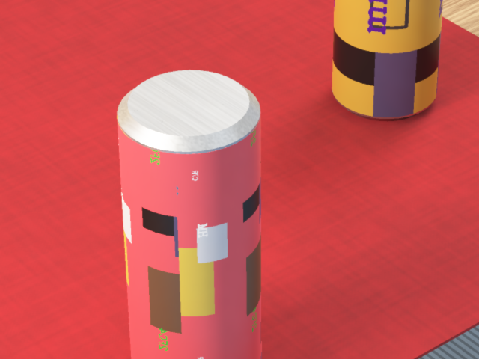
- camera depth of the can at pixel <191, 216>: 65 cm
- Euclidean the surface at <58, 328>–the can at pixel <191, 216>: 13 cm
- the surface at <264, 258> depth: 80 cm
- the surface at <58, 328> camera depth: 76 cm
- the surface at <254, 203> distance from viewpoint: 67 cm
